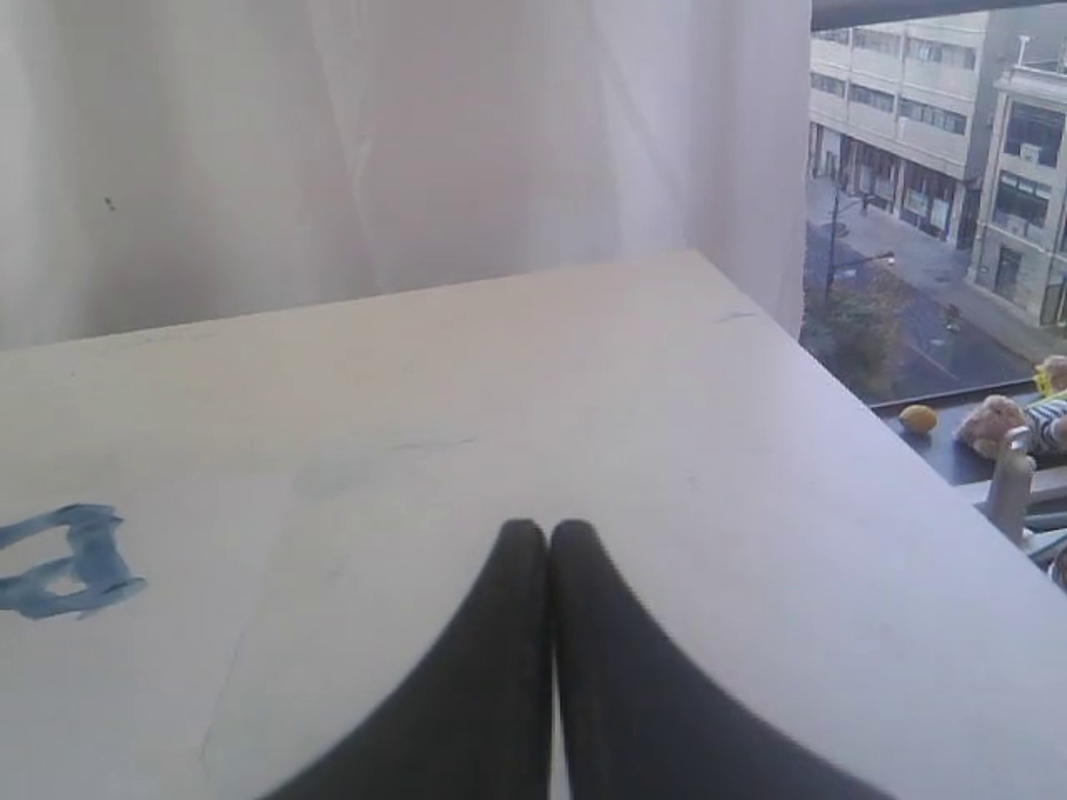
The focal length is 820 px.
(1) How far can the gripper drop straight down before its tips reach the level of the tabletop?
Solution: 0.185m.
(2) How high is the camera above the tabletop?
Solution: 0.270m.
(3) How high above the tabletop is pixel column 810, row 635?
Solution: 0.000m.
